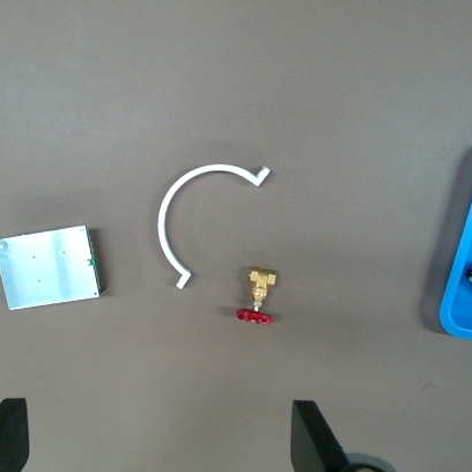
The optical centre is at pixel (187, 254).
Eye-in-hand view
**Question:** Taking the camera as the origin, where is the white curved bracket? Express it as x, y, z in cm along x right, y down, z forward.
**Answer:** (8.8, -9.7, 58.3)

